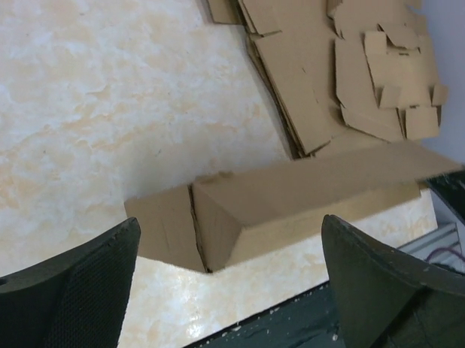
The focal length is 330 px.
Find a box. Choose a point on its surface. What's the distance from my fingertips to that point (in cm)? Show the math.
Where the fingertips would meet: at (232, 222), depth ≈ 14.9 cm
Box: at (230, 217), depth ≈ 18.2 cm
Ahead = object depth − fingertip depth = 18.2 − 14.9 = 3.3 cm
Right of the fingertips ≈ -0.1 cm
Down from the fingertips ≈ 0.1 cm
Straight-line distance = √(ahead² + right² + down²) = √(3.3² + (-0.1)² + 0.1²) = 3.3 cm
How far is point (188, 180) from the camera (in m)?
0.407
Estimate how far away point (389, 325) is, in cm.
8.4
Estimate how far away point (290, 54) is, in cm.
48.1
